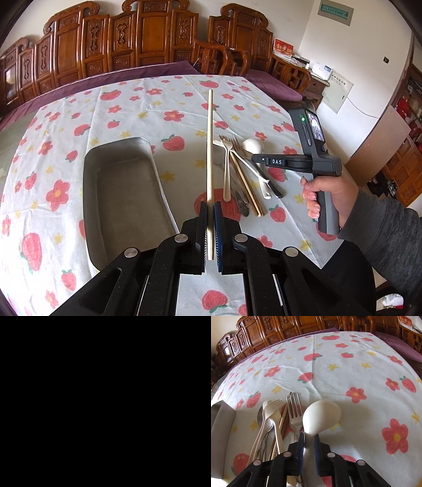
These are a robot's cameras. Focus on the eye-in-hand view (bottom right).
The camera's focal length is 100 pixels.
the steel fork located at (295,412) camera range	154 mm
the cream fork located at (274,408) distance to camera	140 mm
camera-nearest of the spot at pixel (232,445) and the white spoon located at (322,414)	the white spoon located at (322,414)
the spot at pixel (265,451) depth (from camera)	125 mm
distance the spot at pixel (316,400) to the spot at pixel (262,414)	97 mm
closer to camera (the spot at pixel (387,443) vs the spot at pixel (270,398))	the spot at pixel (387,443)
